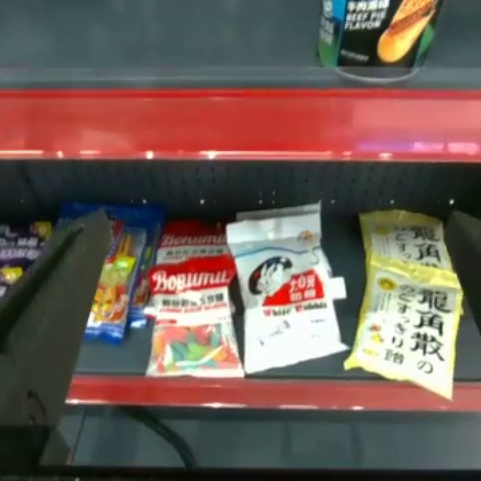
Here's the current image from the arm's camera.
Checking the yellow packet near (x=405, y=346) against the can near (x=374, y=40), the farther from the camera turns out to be the yellow packet.
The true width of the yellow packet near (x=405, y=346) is 0.124 m.
